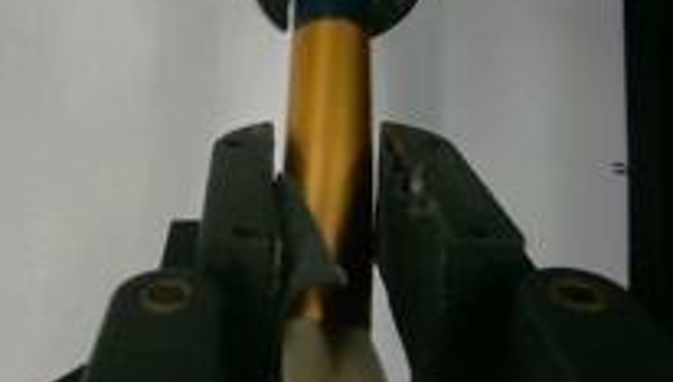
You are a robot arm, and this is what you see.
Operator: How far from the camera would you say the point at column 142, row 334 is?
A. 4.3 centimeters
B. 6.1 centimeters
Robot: B
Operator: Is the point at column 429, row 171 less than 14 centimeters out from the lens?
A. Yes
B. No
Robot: A
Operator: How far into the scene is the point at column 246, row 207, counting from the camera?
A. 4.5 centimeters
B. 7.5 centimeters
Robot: B
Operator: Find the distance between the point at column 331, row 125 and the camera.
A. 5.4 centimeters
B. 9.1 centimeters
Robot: B
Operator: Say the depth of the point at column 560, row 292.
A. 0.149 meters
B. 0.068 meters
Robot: B
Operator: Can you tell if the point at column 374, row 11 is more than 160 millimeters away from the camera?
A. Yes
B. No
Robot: B
